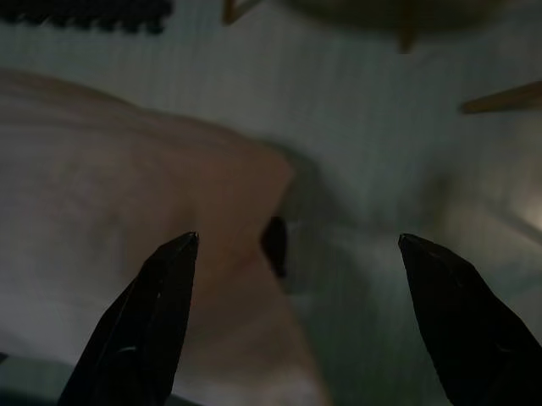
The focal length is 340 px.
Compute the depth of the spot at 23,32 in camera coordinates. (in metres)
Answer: About 0.806 m.
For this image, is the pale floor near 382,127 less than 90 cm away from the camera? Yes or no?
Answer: yes
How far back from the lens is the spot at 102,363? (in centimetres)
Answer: I'd estimate 6.4 cm.
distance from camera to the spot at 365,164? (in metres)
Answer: It's about 0.690 m away.
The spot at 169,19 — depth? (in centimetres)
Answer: It's roughly 75.1 cm from the lens.
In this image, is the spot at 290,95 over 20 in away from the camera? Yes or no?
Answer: yes
